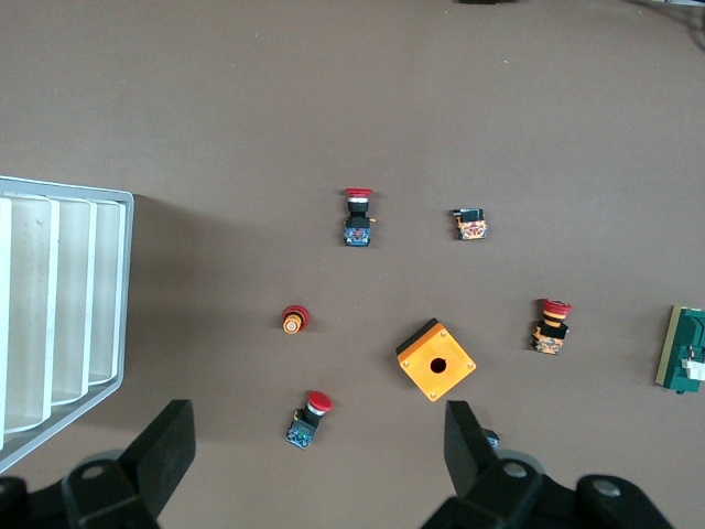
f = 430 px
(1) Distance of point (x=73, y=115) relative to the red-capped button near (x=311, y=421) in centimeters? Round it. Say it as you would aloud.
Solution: Fifty-five centimetres.
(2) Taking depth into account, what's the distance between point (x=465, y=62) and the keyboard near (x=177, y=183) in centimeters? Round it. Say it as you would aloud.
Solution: Keyboard not visible.
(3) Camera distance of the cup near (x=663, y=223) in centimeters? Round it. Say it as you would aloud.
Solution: No cup visible.
